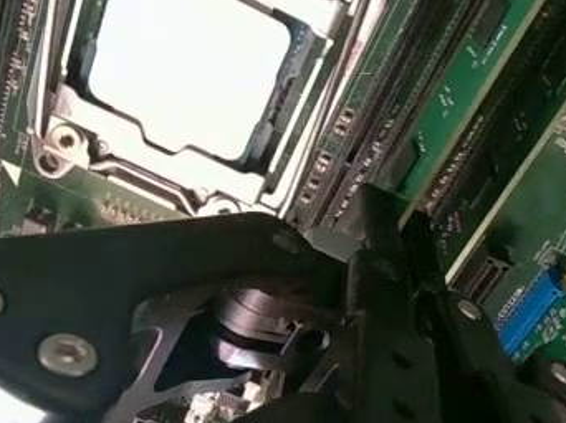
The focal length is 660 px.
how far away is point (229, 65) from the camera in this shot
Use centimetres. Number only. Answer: 16.5
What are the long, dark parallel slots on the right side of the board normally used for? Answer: They normally hold memory modules that plug into the computer's motherboard.
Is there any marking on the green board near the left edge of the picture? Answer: Yes, there is a small pale triangle marked on the board at the left edge.
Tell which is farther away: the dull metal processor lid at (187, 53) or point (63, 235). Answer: dull metal processor lid at (187, 53)
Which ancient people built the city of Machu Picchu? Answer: The Inca
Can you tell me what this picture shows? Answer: It shows a close view of a green computer motherboard with a processor in its metal-framed socket, and a black mechanical gripper in the foreground.
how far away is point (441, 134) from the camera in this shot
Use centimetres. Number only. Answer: 15.6
